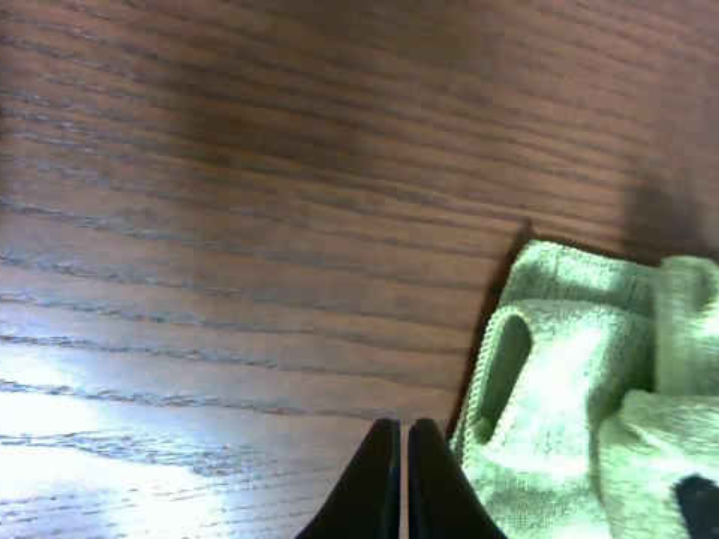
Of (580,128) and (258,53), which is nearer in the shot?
(258,53)

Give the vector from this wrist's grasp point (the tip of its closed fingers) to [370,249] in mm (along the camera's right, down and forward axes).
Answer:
(-3, -40, 60)

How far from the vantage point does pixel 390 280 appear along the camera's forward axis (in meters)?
0.160

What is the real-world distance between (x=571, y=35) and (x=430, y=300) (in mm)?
103

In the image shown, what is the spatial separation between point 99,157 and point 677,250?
0.706ft

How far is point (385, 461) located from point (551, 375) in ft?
0.358

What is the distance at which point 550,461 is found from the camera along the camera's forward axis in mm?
168

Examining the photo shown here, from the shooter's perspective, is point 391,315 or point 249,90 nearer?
point 249,90

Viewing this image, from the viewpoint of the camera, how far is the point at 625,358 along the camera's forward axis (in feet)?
0.550

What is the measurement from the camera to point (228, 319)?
14.6 cm

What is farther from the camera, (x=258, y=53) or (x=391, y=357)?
(x=391, y=357)

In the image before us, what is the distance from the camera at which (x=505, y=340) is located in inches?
6.67

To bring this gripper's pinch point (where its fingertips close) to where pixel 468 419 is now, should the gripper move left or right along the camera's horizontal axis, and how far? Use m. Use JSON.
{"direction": "right", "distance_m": 0.032}

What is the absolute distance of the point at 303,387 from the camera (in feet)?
0.519

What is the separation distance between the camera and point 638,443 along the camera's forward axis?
147 millimetres

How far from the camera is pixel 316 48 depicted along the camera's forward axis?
137 millimetres

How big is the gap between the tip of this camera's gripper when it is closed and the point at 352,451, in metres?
0.081

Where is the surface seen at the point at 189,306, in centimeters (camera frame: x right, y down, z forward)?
(-4.8, 1.0, 14.2)

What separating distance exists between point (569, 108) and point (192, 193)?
129 millimetres

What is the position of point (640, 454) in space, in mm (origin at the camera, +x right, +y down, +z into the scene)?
(89, 59, 146)

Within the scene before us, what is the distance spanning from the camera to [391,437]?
8.4 centimetres

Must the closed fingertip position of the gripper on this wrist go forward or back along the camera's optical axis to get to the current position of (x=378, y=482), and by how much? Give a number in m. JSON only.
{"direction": "back", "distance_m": 0.028}

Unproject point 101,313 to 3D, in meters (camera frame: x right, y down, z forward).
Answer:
(-0.068, 0.012, 0.135)

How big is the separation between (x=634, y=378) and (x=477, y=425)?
0.060 metres
